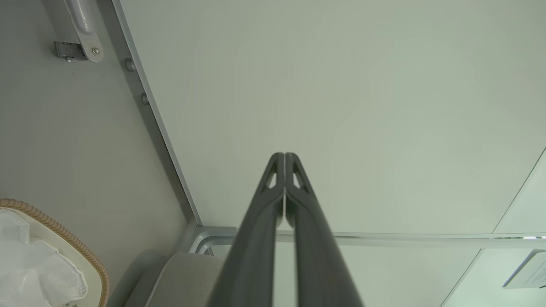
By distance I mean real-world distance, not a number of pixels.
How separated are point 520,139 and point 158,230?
3.722ft

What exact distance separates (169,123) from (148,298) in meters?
0.476

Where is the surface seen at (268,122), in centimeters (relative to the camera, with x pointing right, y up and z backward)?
(-1.2, 8.9, -64.4)

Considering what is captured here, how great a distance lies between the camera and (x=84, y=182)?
0.523 metres

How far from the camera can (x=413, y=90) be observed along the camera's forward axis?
53.2cm

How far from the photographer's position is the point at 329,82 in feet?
1.819

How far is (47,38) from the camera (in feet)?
1.408

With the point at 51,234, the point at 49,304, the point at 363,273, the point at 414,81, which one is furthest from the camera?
the point at 363,273

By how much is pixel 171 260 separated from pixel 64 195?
1.081 feet

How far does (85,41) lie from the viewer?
440 mm

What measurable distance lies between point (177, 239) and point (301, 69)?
81.4cm

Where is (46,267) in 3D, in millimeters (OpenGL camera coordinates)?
(-383, -193, -368)

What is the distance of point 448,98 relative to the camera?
52.7 centimetres

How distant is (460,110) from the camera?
53.9 centimetres

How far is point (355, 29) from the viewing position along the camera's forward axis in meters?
0.479

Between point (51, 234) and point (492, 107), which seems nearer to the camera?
point (51, 234)

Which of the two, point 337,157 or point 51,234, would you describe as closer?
point 51,234

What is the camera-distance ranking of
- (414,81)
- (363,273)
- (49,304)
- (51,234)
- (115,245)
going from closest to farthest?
(51,234) → (49,304) → (414,81) → (115,245) → (363,273)

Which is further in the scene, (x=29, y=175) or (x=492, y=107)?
(x=492, y=107)

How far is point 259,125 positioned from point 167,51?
30.3cm

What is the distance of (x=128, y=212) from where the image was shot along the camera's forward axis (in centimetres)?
66.0

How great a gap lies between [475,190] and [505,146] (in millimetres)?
168

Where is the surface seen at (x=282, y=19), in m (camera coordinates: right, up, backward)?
(0.022, 0.300, -0.490)
